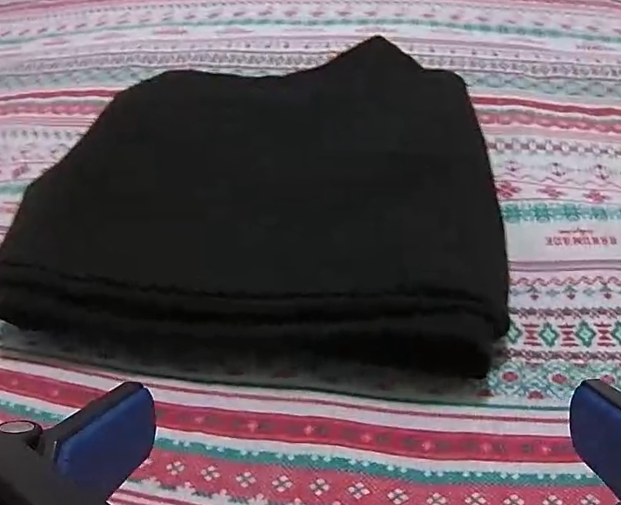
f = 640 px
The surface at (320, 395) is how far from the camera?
25.9 centimeters
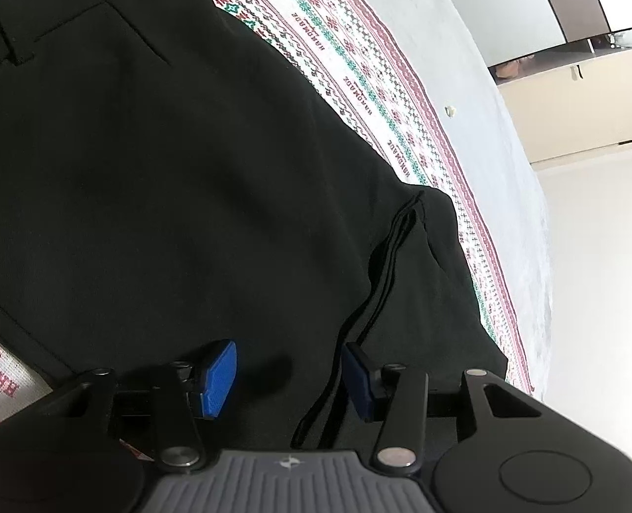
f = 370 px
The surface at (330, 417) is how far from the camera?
19.6 centimeters
